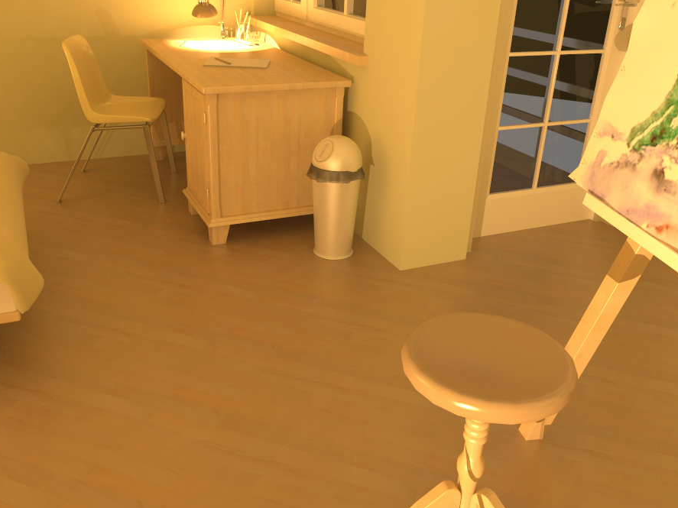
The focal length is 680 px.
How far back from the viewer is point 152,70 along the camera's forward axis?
3922mm

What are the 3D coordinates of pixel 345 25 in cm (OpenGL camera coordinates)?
(3, 113, -333)

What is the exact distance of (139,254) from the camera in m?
2.96

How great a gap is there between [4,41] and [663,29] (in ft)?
11.2

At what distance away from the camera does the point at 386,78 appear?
2.80 metres

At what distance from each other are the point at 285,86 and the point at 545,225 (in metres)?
1.52

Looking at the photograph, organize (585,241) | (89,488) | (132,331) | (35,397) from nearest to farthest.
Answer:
(89,488)
(35,397)
(132,331)
(585,241)

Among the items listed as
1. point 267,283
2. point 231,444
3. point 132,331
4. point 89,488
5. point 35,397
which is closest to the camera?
point 89,488

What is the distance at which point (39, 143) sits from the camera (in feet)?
13.0

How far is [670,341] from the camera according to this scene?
250 centimetres

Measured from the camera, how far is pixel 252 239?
316cm

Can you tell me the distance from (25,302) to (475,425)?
1.37m

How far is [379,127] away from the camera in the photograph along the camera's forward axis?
2916 mm

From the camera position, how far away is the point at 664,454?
6.38 feet

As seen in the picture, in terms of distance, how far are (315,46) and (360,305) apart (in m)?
1.38

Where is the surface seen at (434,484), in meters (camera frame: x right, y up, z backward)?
(0.25, -0.61, -1.79)

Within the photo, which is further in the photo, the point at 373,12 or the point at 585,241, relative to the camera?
the point at 585,241

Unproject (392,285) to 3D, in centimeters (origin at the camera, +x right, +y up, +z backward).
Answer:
(22, -13, -281)

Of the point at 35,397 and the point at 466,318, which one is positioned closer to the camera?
the point at 466,318

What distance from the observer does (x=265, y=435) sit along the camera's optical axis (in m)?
1.93

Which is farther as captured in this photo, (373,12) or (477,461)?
(373,12)

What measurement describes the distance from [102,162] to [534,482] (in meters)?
3.22

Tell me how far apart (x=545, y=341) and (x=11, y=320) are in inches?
62.7
